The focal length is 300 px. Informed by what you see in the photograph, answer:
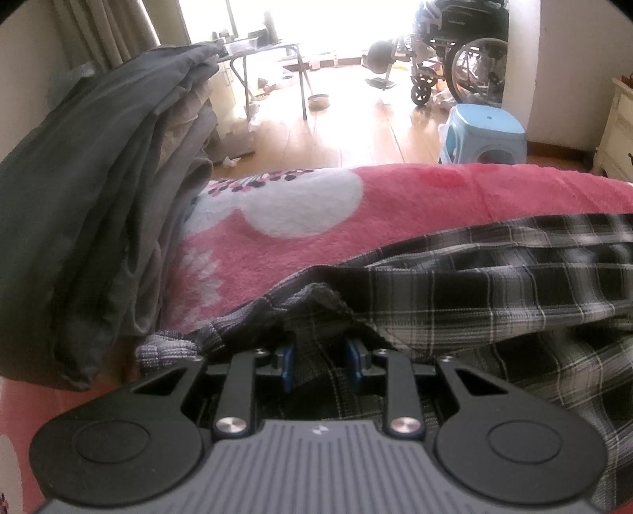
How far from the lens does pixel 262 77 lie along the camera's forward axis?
1988 millimetres

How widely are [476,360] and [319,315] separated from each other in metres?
0.079

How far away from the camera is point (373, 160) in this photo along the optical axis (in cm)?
114.9

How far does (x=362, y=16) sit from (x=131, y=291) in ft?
8.909

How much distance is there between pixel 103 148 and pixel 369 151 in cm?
124.2

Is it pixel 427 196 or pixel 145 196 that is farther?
pixel 427 196

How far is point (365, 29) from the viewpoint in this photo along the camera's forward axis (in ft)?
6.124

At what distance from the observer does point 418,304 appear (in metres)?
0.131

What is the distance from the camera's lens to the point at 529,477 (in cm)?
3.5

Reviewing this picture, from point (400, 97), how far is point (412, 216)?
175.1 centimetres

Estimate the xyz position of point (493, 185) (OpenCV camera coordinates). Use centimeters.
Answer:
(15.2, -7.2, 22.0)

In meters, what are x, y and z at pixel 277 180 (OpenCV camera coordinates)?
(-0.037, -0.077, 0.253)

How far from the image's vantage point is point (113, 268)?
0.329 feet

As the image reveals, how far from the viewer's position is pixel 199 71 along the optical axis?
0.534ft

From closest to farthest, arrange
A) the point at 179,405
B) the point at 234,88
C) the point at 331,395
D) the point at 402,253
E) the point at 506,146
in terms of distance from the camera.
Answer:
1. the point at 179,405
2. the point at 331,395
3. the point at 402,253
4. the point at 506,146
5. the point at 234,88

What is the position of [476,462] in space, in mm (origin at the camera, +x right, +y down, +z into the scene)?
(32, 39, 44)

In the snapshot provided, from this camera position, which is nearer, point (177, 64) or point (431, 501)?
point (431, 501)

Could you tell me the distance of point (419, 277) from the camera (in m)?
0.134

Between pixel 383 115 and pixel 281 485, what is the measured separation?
1660 mm

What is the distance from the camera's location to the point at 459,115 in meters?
0.818

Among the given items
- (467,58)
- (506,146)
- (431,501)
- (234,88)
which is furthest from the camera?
(234,88)

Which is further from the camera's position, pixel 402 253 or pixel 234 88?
pixel 234 88

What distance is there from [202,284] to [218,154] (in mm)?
1348
